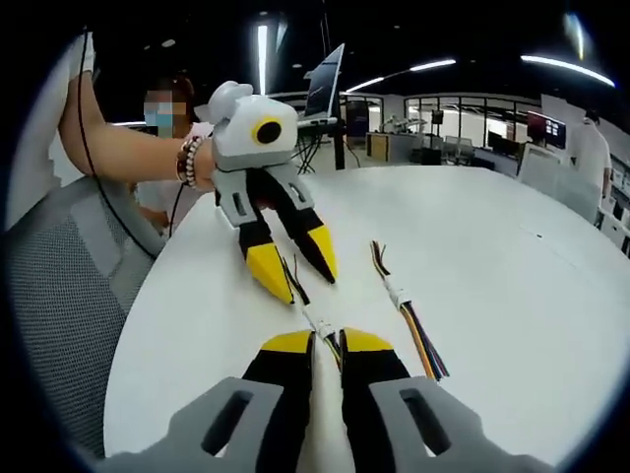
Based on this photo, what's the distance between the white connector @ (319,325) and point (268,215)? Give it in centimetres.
22.7 cm
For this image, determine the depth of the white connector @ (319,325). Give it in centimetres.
14.2 cm
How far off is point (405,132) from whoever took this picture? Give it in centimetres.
459.2 cm
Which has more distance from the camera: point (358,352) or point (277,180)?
Point (277,180)
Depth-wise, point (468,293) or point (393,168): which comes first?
Point (468,293)
